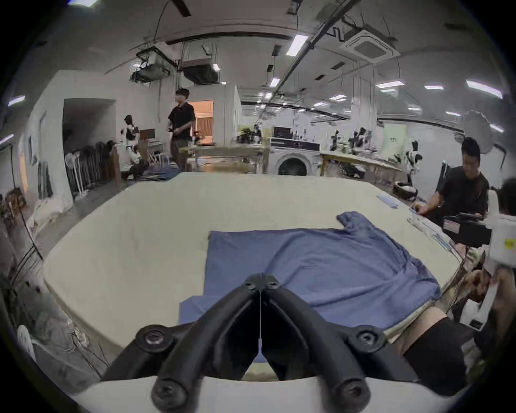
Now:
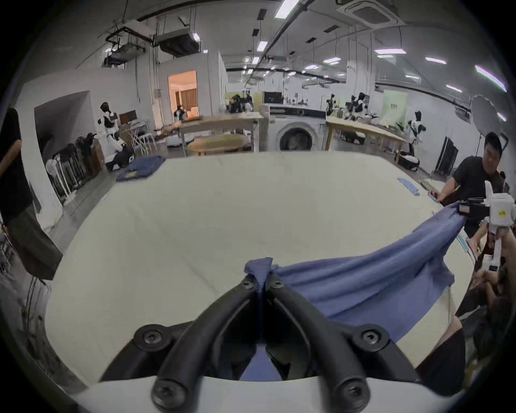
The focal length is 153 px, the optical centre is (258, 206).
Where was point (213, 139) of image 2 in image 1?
[222, 165]
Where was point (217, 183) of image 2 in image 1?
[220, 188]
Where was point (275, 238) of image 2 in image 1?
[252, 218]
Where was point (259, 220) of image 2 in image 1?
[244, 209]
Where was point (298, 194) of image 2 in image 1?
[278, 199]
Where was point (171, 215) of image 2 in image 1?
[183, 201]
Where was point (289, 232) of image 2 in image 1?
[264, 216]
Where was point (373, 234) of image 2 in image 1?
[334, 225]
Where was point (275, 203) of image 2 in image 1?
[258, 202]
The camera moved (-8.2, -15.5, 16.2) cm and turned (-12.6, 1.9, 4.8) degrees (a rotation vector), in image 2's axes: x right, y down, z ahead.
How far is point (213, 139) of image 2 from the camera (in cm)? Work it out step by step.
Same point in image 1: (222, 165)
Lens distortion: too large to triangulate
Depth by eye ≈ 173.9 cm
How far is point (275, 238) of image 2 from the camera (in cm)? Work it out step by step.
Same point in image 1: (252, 218)
Lens distortion: small
Without the rotation = (252, 218) rotated by (12.6, -1.9, -4.8) degrees = (246, 185)
Parallax in y = 185 - 238 = -53 px
Pixels from centre = 185 - 206 = -21 px
Depth = (focal length · move down - pixels from centre · move ahead) / parallax = (153 · (-15.5) - (-21) · 16.2) / (-53) = (-2371.5 - (-340.2)) / (-53) = -2031.3 / (-53) = 38.3 cm
